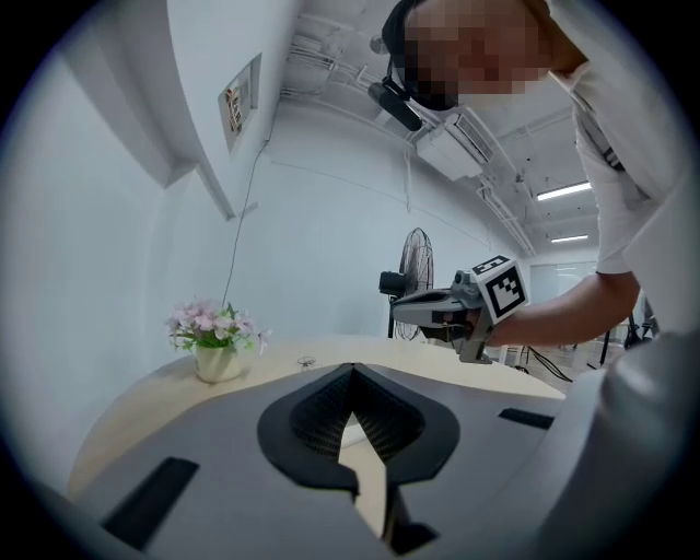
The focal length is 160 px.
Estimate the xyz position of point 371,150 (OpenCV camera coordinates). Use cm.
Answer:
(27.8, -156.5, 167.3)

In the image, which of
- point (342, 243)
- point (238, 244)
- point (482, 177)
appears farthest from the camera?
point (482, 177)

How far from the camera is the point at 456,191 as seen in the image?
2.182 m

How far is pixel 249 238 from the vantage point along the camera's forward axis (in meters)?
1.213

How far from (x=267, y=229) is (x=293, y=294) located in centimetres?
59.9

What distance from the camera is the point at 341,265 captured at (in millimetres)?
1508

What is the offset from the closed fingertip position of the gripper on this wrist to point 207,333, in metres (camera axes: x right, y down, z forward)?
(-0.288, 0.052, 0.150)

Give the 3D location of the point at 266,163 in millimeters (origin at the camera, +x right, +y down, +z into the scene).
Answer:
(-763, -1089, 1253)

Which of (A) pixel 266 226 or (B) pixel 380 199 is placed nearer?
(A) pixel 266 226

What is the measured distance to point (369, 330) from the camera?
1.592 metres

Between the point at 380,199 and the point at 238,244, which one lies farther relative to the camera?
the point at 380,199

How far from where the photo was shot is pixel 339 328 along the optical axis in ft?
4.875

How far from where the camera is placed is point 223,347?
0.896ft

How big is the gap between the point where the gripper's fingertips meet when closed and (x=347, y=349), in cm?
55.8

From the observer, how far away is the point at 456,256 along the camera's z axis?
2084 mm

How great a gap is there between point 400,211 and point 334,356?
1748 millimetres

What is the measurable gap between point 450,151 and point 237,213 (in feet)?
8.248

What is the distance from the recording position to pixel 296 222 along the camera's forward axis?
136.5 centimetres

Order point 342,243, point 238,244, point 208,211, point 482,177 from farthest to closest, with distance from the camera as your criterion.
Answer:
point 482,177, point 342,243, point 238,244, point 208,211

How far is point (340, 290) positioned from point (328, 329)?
37.6 cm

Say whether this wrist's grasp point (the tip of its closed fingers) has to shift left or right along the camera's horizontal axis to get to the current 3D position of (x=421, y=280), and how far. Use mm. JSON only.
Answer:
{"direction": "right", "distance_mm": 433}

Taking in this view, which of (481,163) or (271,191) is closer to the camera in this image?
(271,191)

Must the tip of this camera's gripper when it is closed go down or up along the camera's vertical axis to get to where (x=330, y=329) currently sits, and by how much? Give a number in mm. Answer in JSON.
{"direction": "down", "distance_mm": 400}

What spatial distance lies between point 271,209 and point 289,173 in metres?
0.410

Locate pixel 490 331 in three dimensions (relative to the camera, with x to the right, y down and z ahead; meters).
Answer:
(0.189, 0.069, 0.173)

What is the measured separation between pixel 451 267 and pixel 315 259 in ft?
5.909

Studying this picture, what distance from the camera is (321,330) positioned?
4.659ft
